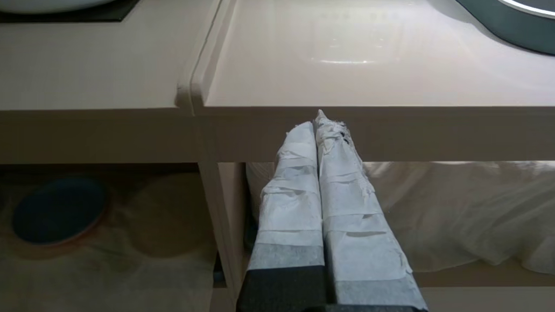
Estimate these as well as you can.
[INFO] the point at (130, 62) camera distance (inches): 18.8
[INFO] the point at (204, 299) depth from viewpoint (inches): 29.1
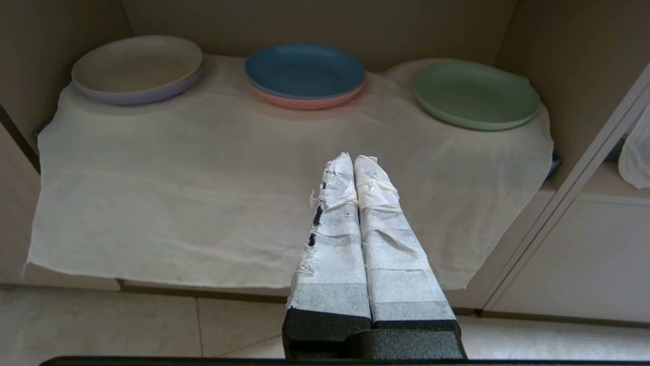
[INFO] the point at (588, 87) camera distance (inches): 17.6
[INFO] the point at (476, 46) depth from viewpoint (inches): 27.8
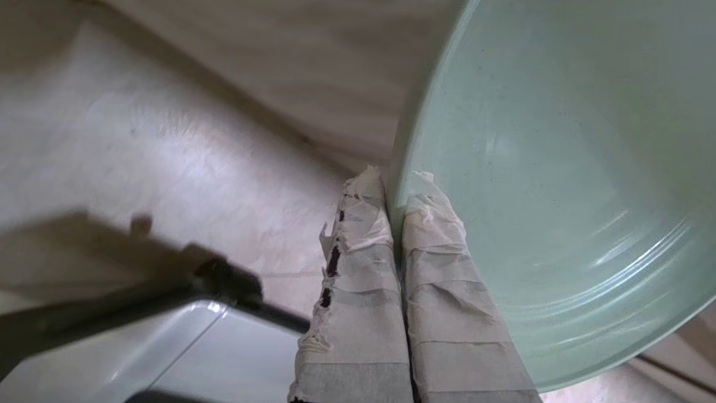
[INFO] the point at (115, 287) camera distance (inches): 24.1
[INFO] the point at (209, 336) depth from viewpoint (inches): 17.0
